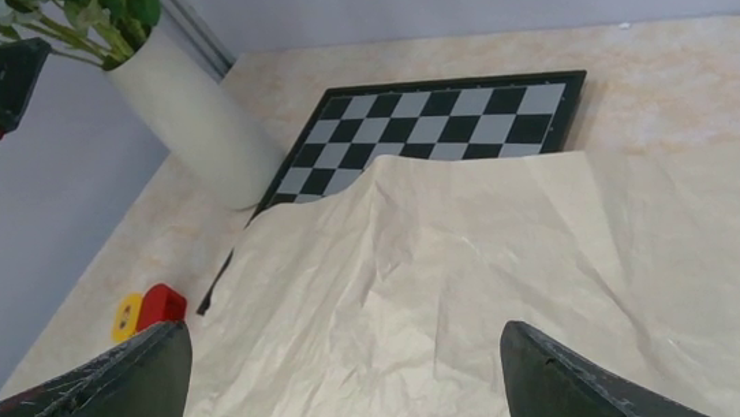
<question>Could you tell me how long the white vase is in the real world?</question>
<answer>About 200 millimeters.</answer>
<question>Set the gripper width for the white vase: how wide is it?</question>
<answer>About 85 millimeters.</answer>
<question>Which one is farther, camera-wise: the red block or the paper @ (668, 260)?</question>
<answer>The red block.</answer>
